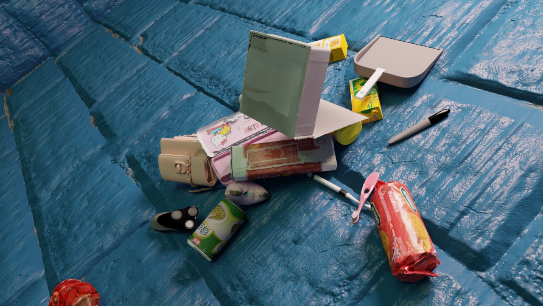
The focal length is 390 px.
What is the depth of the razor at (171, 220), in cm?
91.4
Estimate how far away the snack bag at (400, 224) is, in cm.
64.1
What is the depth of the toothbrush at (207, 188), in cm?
95.3
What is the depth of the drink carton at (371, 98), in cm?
89.2
